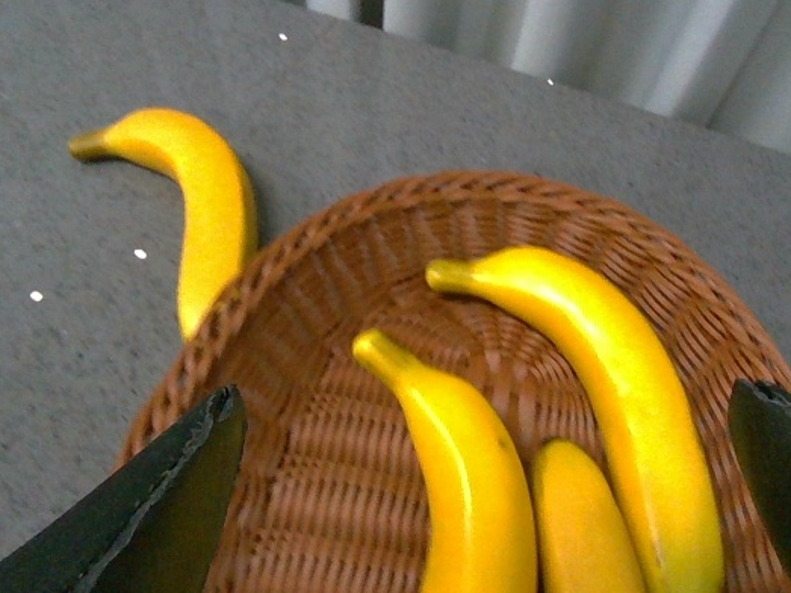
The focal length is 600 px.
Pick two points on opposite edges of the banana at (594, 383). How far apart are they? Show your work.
Real size ≈ 16.5 cm
Opposite edges: (502, 250), (724, 571)
Size in the image = sqrt((724 - 502)^2 + (571 - 250)^2) = 390 px
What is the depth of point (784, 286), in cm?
36.9
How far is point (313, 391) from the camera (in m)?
0.289
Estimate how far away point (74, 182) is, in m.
0.368
